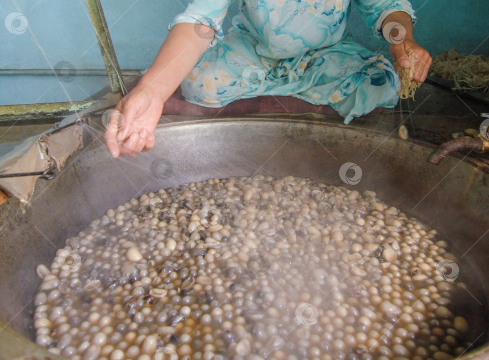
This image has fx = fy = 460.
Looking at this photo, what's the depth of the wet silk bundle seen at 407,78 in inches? 42.3 inches.
